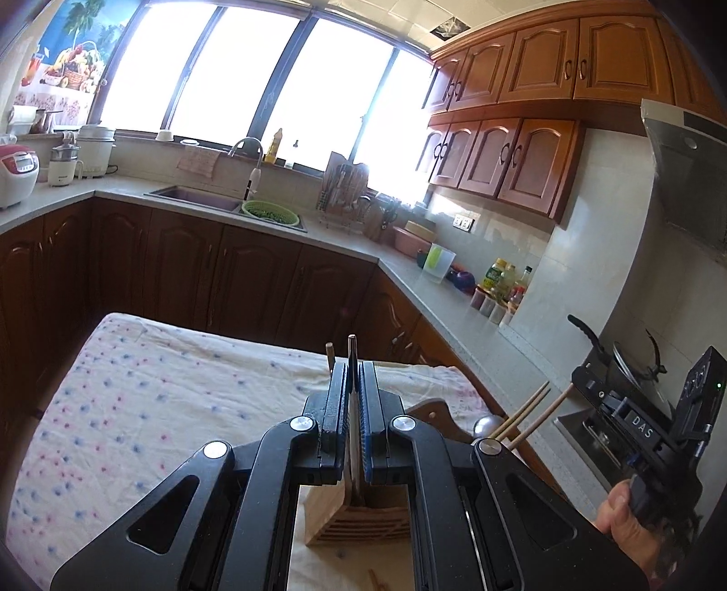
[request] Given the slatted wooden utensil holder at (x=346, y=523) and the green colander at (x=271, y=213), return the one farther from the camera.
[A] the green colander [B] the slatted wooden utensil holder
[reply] A
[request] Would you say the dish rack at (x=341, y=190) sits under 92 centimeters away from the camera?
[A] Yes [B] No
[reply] B
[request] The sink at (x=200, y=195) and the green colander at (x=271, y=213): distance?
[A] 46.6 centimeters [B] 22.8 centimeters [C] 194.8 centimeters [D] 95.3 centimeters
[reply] A
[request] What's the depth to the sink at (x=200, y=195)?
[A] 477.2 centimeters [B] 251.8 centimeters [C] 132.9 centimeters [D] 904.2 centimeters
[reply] C
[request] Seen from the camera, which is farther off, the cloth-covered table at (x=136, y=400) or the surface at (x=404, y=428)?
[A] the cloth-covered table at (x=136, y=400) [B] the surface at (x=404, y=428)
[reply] A
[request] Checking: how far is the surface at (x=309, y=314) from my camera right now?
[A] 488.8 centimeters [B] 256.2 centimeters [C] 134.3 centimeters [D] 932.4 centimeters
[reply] C
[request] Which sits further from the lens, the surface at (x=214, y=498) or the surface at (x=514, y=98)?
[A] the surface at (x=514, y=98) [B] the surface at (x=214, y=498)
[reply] A
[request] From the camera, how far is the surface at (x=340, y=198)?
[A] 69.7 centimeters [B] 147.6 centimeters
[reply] B
